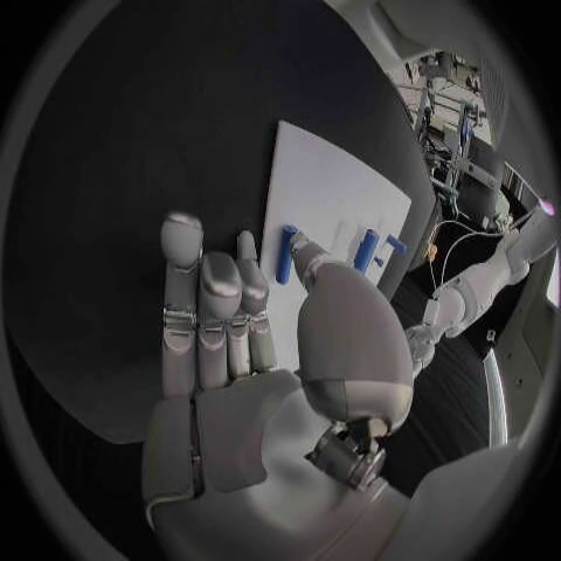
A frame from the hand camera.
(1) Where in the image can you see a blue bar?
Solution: (284, 251)
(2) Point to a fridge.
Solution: not in view
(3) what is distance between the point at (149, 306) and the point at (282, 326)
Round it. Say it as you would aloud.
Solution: eighteen centimetres
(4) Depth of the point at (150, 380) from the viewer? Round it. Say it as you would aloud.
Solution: sixteen centimetres
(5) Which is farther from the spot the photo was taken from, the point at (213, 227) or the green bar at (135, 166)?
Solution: not visible
